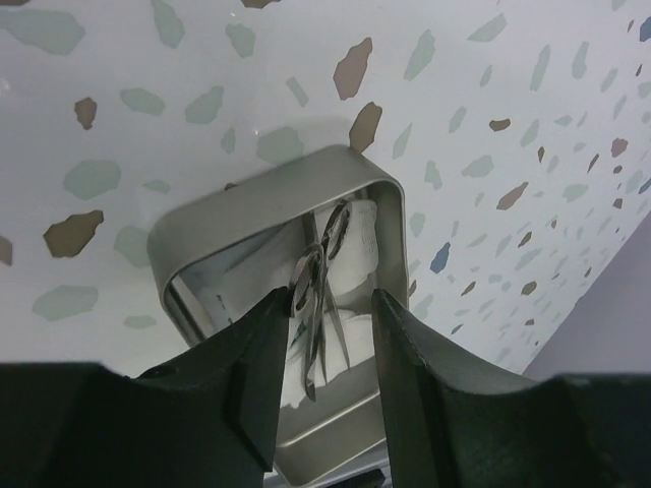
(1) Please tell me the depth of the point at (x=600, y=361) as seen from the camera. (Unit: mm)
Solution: 395
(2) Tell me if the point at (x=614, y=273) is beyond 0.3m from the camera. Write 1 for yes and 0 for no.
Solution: 1
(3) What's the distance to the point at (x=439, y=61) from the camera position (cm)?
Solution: 15.1
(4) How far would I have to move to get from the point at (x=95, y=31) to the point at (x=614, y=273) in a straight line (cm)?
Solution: 43.4
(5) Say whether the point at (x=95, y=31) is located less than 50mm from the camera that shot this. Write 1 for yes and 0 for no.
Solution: 0
